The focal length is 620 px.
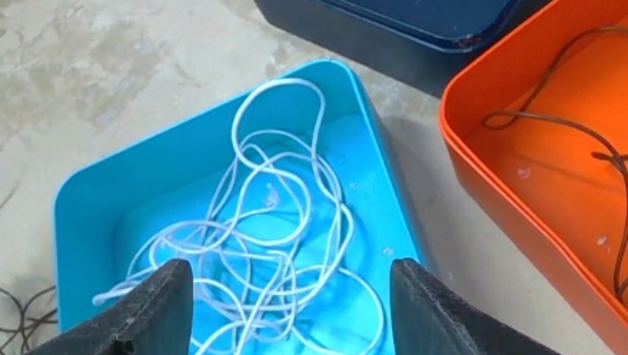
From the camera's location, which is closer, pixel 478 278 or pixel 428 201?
pixel 478 278

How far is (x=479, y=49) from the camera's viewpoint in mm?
297

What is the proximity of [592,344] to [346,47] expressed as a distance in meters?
0.209

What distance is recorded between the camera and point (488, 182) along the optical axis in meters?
0.266

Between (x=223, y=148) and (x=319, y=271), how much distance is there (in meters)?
0.092

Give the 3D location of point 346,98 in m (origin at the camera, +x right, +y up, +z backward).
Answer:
(0.017, 0.043, -0.341)

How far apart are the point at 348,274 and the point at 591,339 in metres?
0.117

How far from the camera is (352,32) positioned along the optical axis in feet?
1.139

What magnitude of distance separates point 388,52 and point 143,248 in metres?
0.185

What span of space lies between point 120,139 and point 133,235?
0.079m

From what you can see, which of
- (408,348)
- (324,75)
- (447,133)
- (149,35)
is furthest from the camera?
(149,35)

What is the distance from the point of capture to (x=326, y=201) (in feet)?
1.134

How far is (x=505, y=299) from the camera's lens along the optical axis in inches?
11.59

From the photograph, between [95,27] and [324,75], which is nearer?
[324,75]

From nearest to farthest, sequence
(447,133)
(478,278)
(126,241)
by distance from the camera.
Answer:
(447,133) → (478,278) → (126,241)

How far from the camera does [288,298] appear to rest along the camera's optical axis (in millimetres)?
327

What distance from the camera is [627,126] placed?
0.305 meters

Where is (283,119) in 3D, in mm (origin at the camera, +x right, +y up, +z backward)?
(-17, 32, -351)

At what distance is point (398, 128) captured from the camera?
0.354 m

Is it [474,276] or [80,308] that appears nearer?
[474,276]

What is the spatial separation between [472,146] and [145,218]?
0.660 ft

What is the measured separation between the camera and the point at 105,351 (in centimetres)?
8.5

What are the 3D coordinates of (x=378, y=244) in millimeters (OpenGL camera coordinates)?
(33, -35, -325)
